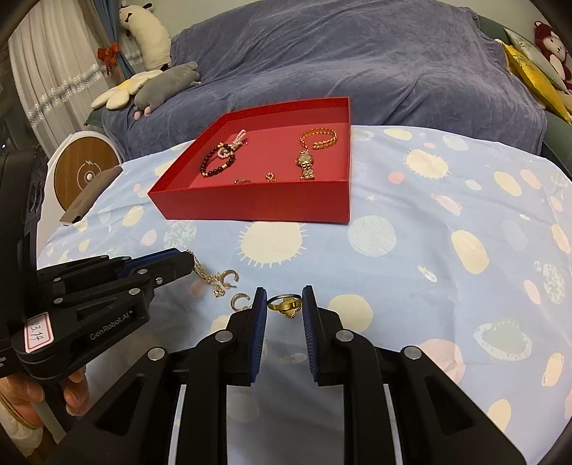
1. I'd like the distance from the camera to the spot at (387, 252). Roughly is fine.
19 centimetres
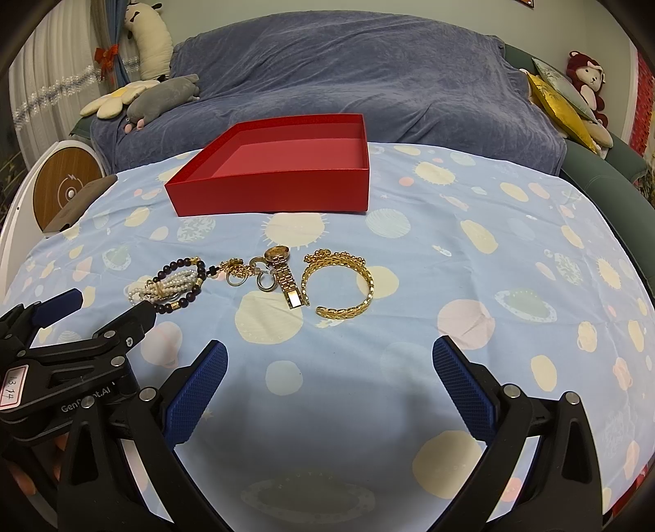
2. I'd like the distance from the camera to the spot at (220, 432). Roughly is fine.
12 centimetres
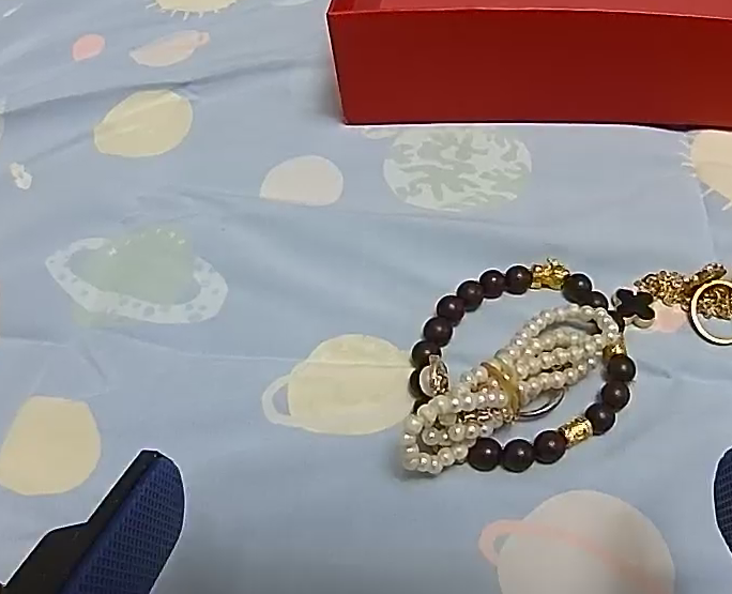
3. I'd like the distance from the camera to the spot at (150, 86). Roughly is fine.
29 centimetres
